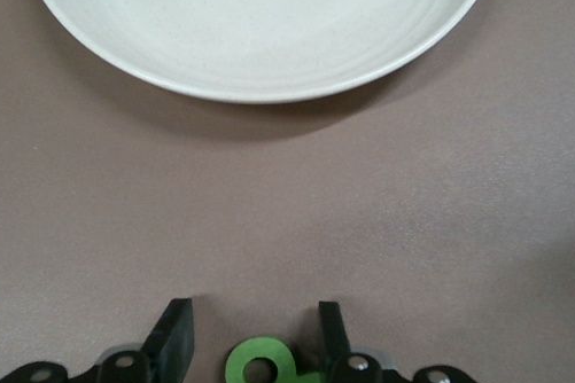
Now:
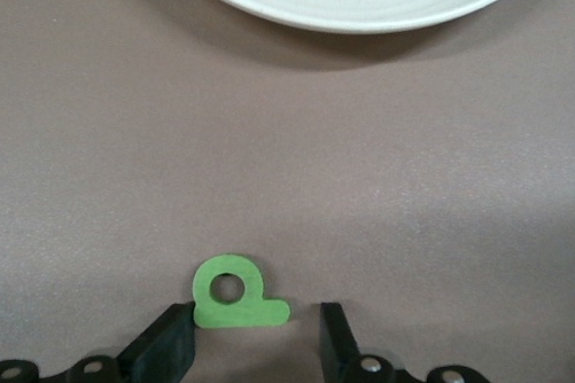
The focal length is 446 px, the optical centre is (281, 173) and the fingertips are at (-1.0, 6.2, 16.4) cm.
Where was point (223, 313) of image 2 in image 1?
out of view
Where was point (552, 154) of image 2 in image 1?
[535, 160]
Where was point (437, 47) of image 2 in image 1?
[401, 86]
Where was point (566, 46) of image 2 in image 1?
[518, 58]
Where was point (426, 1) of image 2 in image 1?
[379, 49]
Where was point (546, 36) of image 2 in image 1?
[498, 52]
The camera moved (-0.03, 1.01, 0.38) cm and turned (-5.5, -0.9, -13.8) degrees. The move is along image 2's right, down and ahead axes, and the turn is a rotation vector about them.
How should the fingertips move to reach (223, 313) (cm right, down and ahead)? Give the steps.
In image 1: out of view, so can't triangulate
Depth ~ 14.7 cm
Right of the camera = (x - centre x) * depth / focal length = (223 - 281) * 14.7 / 446 = -1.9 cm
Down from the camera = (y - centre y) * depth / focal length = (313 - 173) * 14.7 / 446 = 4.6 cm
From the fingertips = (right, down, depth) - fingertips = (-1.9, 4.6, 14.7) - (-1.0, 6.2, 16.4) = (-0.9, -1.6, -1.7) cm
Would the fingertips close on that exact spot? maybe
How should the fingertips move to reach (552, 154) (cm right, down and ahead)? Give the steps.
In image 1: (535, 160)
Lens distortion: small
With the camera's turn undone = (535, 160) rotated by (5.5, 0.9, 13.8) degrees = (545, 180)
Parallax in y = 180 - 154 = 26 px
Pixels from centre = 180 - 173 = 7 px
Depth = (focal length * move down - pixels from centre * move ahead) / parallax = (446 * 1.01 - 7 * 0.38) / 26 = (450.46 - 2.66) / 26 = 447.8 / 26 = 17.2 cm
Right of the camera ~ 10.6 cm
Down from the camera ~ -0.8 cm
From the fingertips = (right, down, depth) - fingertips = (10.6, -0.8, 17.2) - (-1.0, 6.2, 16.4) = (11.6, -7.0, 0.8) cm
Would the fingertips close on that exact spot? no
